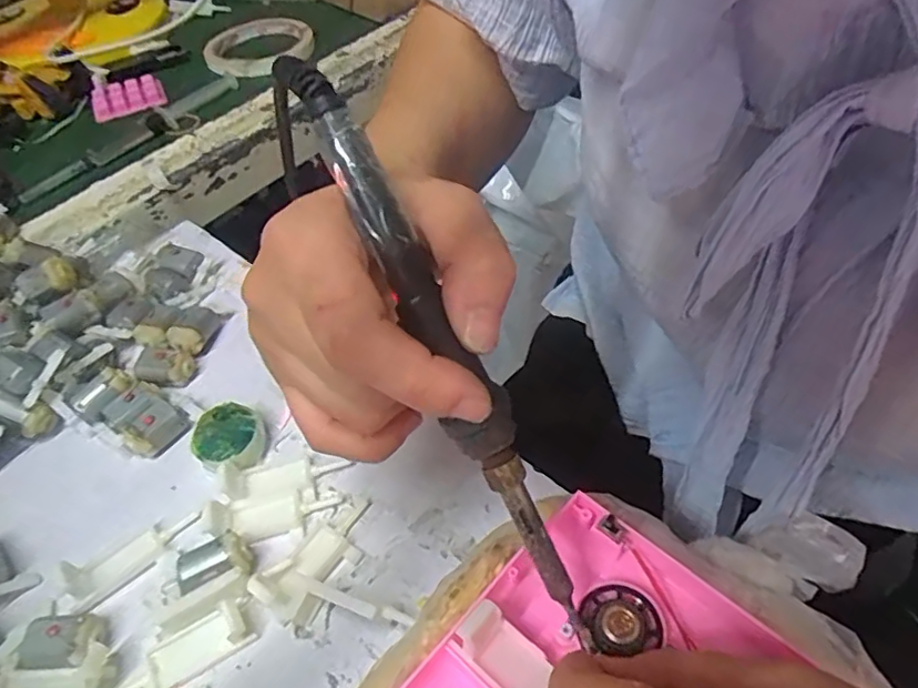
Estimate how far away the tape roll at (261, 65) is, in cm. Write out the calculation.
Opposite edges: (206, 64), (313, 30)
Real size ≈ 10.5 cm
Size in the image = √((313 − 206)² + (64 − 30)²) = 112 px
Focal length ≈ 630 px
Distance from the camera = focal length × real size ÷ size in the image = 630 × 10.5 ÷ 112 = 59.1 cm
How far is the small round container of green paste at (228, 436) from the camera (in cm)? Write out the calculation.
Opposite edges: (190, 437), (267, 437)
Real size ≈ 3.8 cm
Size in the image = 267 − 190 = 77 px
Distance from the camera = focal length × real size ÷ size in the image = 630 × 3.8 ÷ 77 = 31.1 cm
